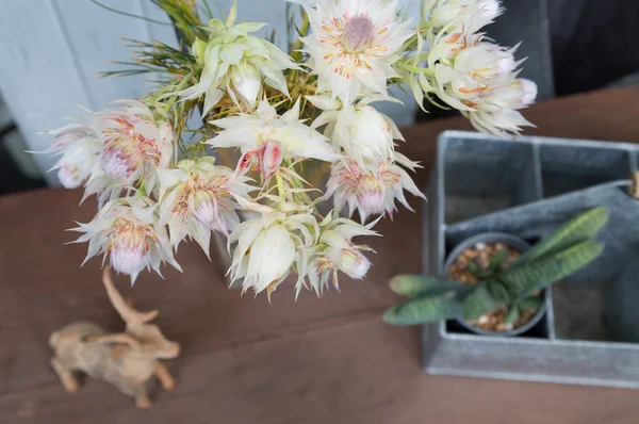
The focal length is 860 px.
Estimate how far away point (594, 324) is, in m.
0.56
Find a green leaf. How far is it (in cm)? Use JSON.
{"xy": [549, 268], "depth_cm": 45.9}
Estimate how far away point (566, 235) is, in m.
0.48
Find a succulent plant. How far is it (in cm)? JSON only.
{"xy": [501, 280], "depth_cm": 48.8}
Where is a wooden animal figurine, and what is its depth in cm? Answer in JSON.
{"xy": [115, 351], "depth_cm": 49.7}
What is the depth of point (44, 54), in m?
0.54
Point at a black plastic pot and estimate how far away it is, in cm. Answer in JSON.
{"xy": [508, 243], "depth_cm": 53.9}
